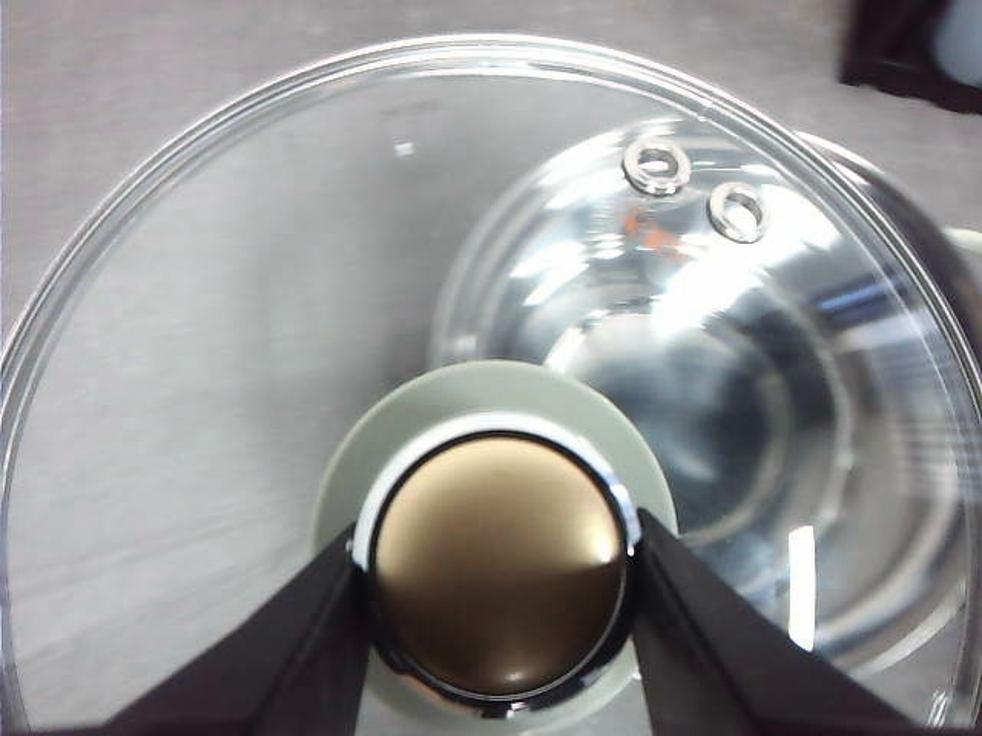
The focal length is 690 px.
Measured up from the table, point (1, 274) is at 0.0 centimetres.
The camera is 41.3 centimetres above the table.
